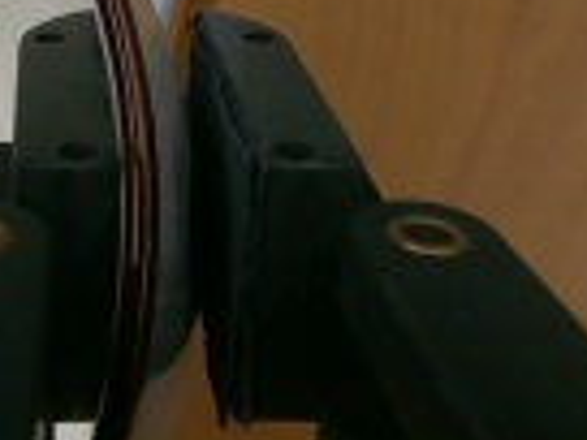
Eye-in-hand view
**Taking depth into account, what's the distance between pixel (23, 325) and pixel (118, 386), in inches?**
0.8 in

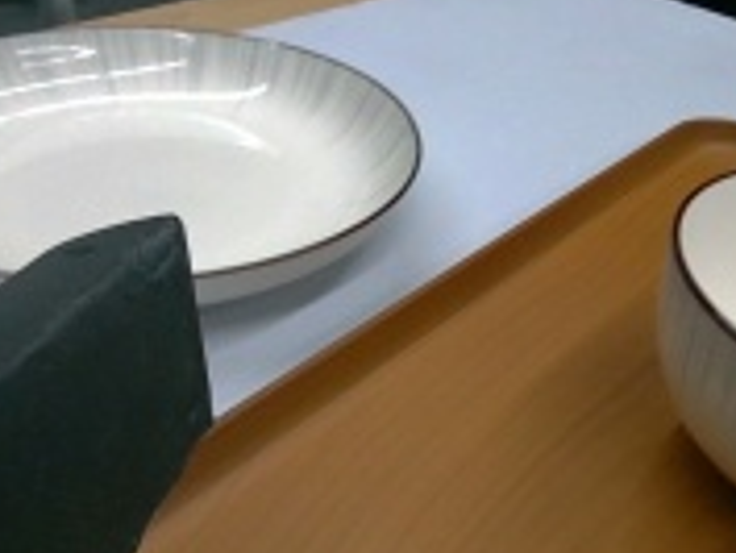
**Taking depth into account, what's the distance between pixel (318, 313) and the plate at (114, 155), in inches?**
4.7 in

